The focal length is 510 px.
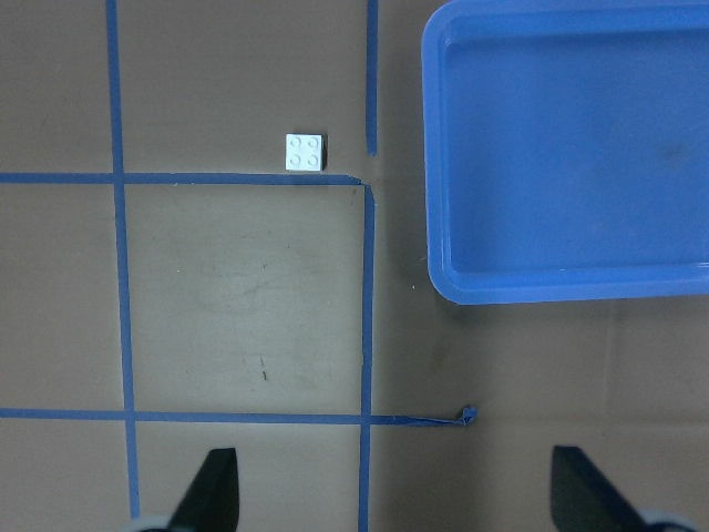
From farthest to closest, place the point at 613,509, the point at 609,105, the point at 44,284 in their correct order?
the point at 44,284 → the point at 609,105 → the point at 613,509

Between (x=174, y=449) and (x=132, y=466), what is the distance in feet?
0.16

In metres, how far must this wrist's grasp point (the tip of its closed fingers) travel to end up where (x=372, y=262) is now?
0.34

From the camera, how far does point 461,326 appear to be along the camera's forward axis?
1.658ft

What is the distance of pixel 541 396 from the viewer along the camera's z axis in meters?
0.51

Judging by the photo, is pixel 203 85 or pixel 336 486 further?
pixel 336 486

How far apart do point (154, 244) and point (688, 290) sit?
1.648 feet

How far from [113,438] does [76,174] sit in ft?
0.88

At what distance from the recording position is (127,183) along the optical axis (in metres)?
0.49

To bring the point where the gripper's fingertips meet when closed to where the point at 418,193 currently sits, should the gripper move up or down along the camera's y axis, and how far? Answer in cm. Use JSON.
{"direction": "up", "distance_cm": 12.9}

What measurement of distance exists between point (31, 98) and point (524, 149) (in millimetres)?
467

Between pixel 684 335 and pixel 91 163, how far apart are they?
598mm

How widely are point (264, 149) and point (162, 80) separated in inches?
4.45

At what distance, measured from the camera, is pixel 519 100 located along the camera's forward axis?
47.6cm

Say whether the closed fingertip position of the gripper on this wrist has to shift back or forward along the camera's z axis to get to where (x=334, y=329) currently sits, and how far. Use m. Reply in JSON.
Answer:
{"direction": "forward", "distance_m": 0.348}

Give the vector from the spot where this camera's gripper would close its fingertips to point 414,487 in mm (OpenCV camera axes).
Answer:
(47, 168, 368)

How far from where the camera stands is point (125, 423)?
1.721 feet

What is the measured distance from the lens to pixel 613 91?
47.3 cm

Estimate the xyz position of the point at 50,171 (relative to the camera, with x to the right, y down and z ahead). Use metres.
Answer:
(-0.294, -0.093, 0.492)

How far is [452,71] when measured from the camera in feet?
1.55

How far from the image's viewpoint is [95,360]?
0.52 meters

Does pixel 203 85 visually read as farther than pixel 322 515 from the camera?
No

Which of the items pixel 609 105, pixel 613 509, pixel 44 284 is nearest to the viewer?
pixel 613 509

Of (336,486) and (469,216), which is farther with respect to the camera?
(336,486)

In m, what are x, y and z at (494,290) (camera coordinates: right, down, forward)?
(0.126, 0.021, 0.470)

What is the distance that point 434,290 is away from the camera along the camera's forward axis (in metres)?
0.50

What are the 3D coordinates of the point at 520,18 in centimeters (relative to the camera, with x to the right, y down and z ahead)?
(14.1, -21.7, 44.6)
